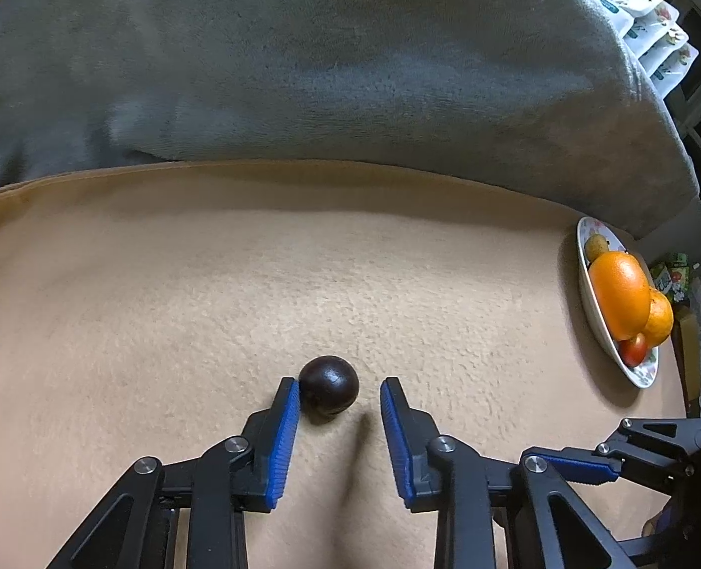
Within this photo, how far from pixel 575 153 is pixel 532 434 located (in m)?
0.181

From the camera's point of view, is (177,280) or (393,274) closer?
(177,280)

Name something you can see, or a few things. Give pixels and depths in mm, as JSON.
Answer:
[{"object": "yellowish fruit", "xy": [596, 246], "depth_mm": 198}, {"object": "tan fleece blanket", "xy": [197, 285], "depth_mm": 118}, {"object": "small dark round fruit", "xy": [329, 386], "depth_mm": 102}]

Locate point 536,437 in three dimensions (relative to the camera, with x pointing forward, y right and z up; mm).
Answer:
(133, 105, -83)

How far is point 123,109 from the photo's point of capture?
96 millimetres

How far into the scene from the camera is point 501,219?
0.202 m

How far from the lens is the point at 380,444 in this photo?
111 mm

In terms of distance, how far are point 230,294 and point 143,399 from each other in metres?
0.056

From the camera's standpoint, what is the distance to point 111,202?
11.9cm

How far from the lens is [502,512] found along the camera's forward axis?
0.058 metres

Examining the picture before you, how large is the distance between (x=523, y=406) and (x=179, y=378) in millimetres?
169

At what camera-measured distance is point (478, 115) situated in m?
0.121

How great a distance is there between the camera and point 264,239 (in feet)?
0.451

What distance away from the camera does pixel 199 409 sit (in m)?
0.096

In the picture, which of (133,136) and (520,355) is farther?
(520,355)

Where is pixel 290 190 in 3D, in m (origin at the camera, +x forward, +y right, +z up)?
(0.155, -0.031, 0.050)

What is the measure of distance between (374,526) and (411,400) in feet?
0.186

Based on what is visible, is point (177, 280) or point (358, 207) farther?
point (358, 207)
